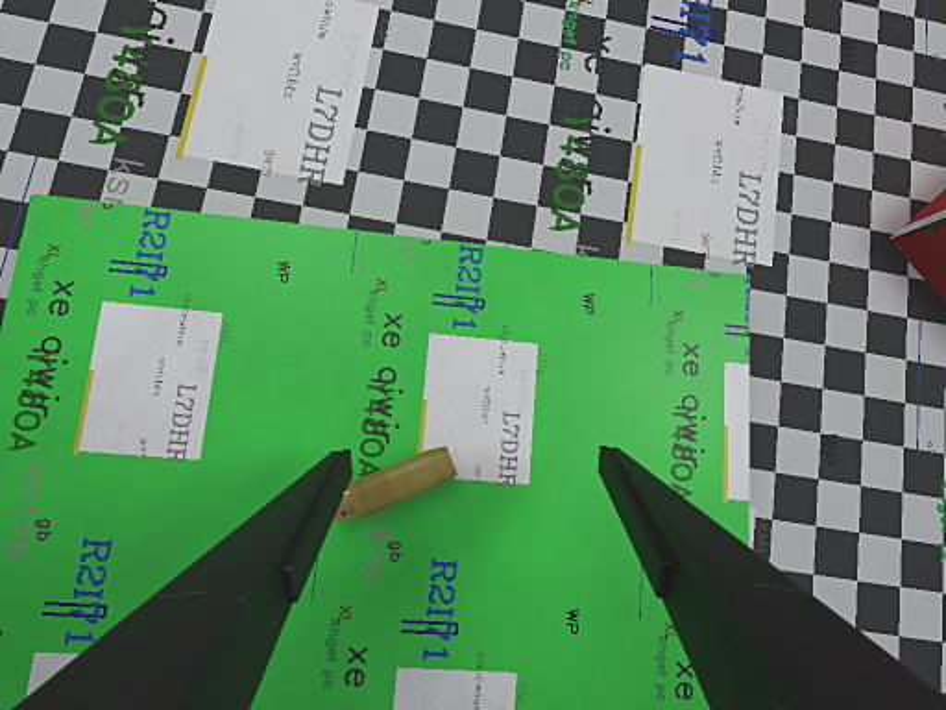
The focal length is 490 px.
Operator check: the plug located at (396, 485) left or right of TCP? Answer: Left
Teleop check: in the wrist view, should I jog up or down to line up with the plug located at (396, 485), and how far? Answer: 0.6 inches down
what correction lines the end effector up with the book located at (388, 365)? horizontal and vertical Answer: 1.1 inches left, then 0.5 inches up
